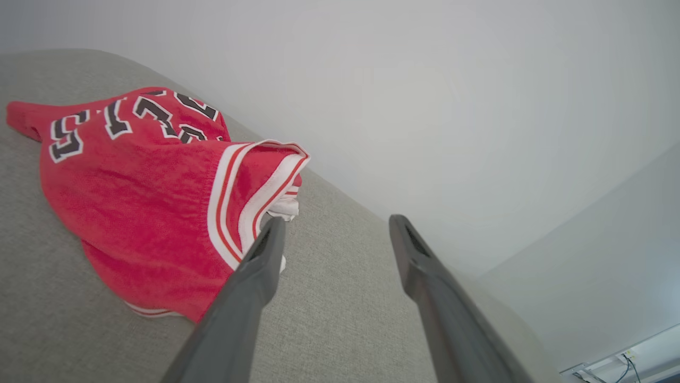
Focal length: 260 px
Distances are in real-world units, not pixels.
> Point 585,167 and point 607,196: distance?
approx. 14.0 cm
> From where this photo was taken, how far away is point 433,346?
approx. 6.6 cm
> Can you estimate how far point 433,346 is from point 163,137?
approx. 19.4 cm
> Point 599,126 is how far from point 430,219?
approx. 44.5 cm
> Is it the case that point 163,137 is closer to the camera than point 187,57? Answer yes or no.
yes
> Please report the distance between the lens and point 585,167.
approx. 63.4 cm
> In terms of depth, which comes first from the camera: point 607,196 or point 599,126?
point 599,126
